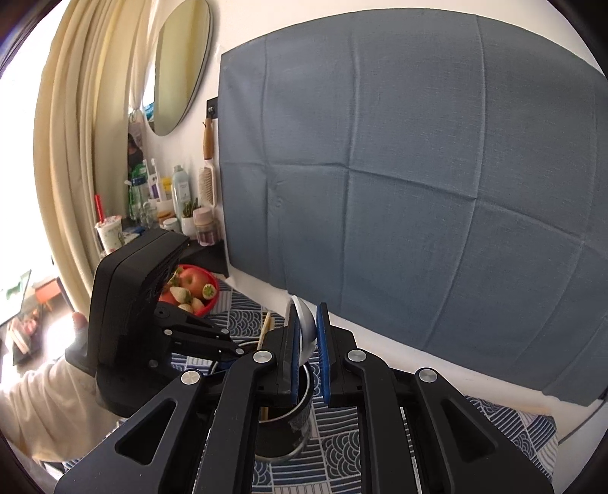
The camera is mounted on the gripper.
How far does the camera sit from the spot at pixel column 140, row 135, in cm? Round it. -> 83
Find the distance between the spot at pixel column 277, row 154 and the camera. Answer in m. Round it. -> 0.44
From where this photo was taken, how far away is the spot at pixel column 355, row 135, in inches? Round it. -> 13
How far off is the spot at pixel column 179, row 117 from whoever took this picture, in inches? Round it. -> 24
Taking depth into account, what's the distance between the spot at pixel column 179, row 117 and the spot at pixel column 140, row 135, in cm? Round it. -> 47
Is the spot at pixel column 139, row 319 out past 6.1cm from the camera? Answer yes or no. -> yes
